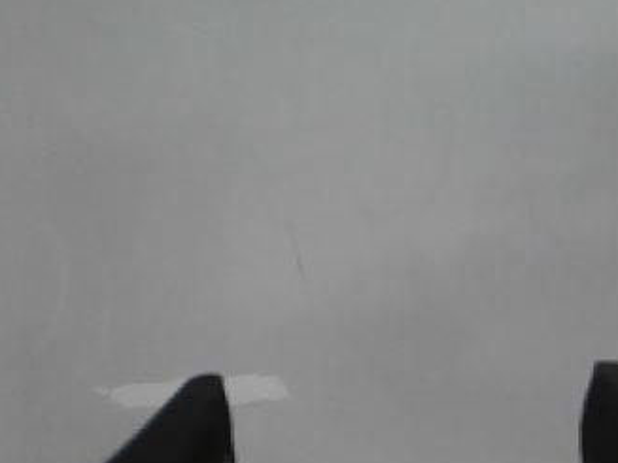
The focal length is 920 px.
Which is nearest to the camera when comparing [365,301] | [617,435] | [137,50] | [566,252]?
[617,435]

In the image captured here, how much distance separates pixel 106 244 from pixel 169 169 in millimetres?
34

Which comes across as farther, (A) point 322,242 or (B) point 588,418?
(A) point 322,242

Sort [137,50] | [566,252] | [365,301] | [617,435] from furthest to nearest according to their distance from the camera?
[137,50] > [365,301] > [566,252] > [617,435]

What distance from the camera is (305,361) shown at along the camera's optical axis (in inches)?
11.18

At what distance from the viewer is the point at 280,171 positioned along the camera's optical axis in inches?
11.12

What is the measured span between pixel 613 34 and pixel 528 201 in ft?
0.16

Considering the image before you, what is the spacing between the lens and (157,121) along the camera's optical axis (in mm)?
301

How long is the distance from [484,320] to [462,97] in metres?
0.06

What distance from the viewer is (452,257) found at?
26.0 centimetres

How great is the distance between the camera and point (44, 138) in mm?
321

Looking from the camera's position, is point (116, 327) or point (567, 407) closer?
point (567, 407)

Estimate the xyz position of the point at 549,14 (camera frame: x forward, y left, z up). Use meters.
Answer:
(0.244, -0.065, 0.059)

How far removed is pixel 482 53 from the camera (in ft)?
0.83

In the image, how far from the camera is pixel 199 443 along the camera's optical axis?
10.0 cm

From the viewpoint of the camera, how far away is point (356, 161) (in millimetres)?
271

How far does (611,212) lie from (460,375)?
63 millimetres

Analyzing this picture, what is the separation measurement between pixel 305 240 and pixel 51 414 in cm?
11.0

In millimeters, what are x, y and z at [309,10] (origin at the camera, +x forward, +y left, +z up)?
(276, 0, 66)

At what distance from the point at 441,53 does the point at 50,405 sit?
0.18 meters

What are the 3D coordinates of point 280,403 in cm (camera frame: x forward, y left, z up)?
(28.9, 0.8, -5.2)

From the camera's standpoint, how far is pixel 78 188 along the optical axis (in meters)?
0.32

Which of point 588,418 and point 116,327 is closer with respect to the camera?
point 588,418
